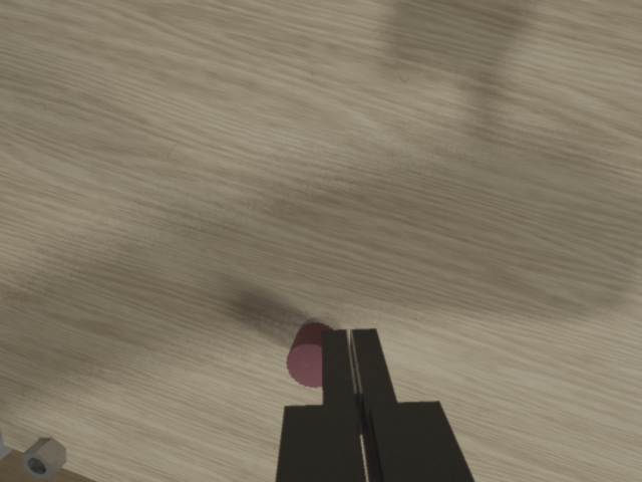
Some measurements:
The distance from the camera to the cap seen at 307,355 is 18.0 cm.
Measured from the camera, the farther of the nut seen at 47,455 and the spot at 547,34 is the nut seen at 47,455.
The spot at 545,370 appears at a camera distance of 18.5 cm.
Between the spot at 545,370 and the spot at 547,34, the distance is 17.1 cm.
